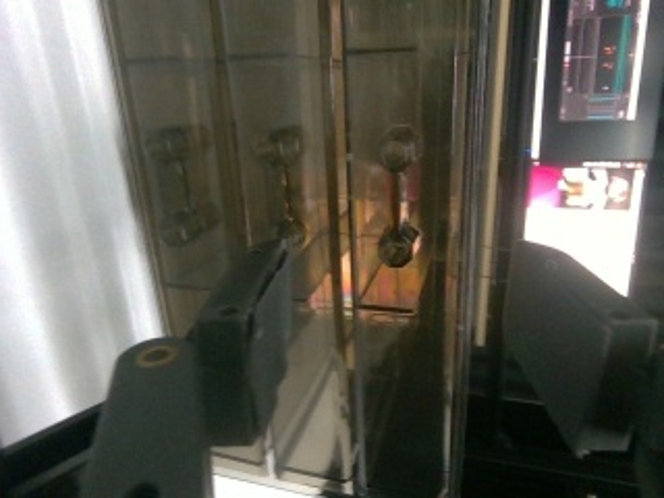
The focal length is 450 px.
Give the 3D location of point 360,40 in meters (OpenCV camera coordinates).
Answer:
(0.007, -0.052, 0.111)

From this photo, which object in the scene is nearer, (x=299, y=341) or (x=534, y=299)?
(x=534, y=299)

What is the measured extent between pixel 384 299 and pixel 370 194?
0.106 feet

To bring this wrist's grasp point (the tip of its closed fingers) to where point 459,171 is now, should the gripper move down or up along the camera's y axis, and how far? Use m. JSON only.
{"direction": "up", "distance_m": 0.026}

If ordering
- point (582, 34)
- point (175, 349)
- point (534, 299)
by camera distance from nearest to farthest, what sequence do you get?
point (175, 349) < point (534, 299) < point (582, 34)

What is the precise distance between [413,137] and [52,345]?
4.33 inches

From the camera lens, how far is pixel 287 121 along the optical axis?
0.12m

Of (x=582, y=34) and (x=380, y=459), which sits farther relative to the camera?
(x=582, y=34)

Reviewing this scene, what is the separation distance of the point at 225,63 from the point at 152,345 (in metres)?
0.08

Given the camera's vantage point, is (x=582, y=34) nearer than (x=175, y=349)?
No

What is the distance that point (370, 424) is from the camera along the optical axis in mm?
152

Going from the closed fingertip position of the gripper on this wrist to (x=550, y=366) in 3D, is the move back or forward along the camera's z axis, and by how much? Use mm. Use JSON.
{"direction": "back", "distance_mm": 30}

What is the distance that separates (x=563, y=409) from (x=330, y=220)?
0.248ft

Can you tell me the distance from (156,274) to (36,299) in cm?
4.1

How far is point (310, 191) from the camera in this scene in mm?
128

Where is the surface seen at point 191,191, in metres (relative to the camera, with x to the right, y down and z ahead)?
(-0.043, -0.017, 0.140)

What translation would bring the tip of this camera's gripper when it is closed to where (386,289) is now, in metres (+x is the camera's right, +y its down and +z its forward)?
(0.002, 0.005, 0.020)

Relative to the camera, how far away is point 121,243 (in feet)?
0.47

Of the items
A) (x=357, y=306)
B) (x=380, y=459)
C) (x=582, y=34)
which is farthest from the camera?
(x=582, y=34)

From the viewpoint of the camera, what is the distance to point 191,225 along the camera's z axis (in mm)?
144

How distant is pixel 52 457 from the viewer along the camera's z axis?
65mm

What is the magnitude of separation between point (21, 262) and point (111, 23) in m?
0.07

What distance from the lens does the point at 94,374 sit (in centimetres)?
13.7

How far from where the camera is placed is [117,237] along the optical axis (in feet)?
0.47

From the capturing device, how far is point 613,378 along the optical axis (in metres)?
0.07

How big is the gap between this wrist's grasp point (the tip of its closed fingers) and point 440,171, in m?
0.03

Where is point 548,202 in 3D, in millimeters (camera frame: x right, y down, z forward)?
(792, -171, 1606)
